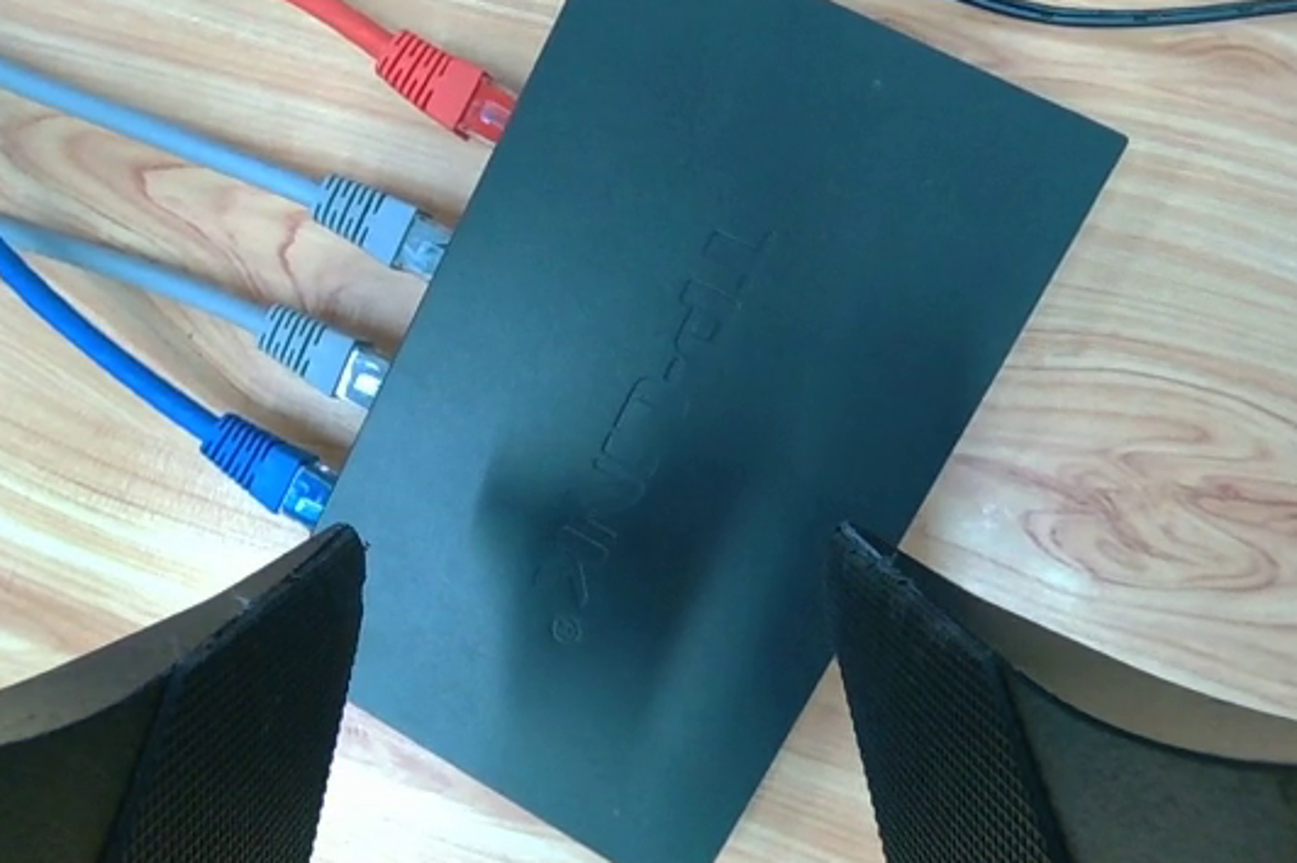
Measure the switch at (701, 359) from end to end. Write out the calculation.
Actual size ≈ 15.4 cm
Edge pixels: (488, 786), (870, 23)
Size in pixels = √((870 - 488)² + (786 - 23)²) = 853 px
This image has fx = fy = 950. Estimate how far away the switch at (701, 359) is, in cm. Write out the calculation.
Depth = focal length × actual size / size in pixels = 950 × 15.4 / 853 = 17.2 cm
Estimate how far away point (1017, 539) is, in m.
0.18
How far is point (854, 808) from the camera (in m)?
0.19
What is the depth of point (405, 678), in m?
0.18
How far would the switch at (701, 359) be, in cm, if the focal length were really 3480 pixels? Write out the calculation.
Depth = focal length × actual size / size in pixels = 3480 × 15.4 / 853 = 62.8 cm
